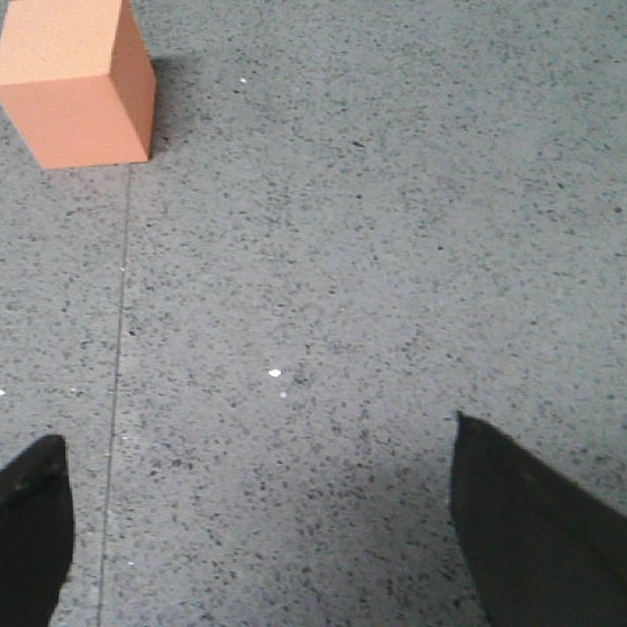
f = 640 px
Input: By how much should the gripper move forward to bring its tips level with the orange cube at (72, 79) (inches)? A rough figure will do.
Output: 9 inches
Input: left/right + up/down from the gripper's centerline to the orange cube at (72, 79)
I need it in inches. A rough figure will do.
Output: left 3 inches, then up 2 inches
